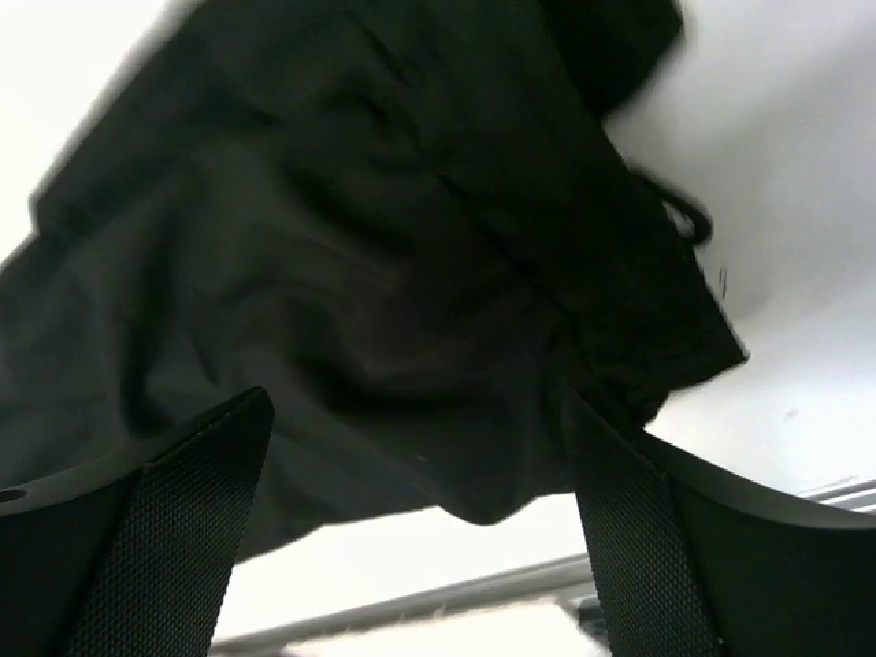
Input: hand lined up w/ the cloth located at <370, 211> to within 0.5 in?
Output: no
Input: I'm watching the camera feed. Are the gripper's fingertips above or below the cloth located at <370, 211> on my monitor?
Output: The gripper's fingertips appear below the cloth located at <370, 211> in the image.
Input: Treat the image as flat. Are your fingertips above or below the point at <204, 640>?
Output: In the image, the fingertips are above the point at <204, 640>.
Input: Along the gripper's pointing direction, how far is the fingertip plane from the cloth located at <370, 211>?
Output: It's 0.051 m.
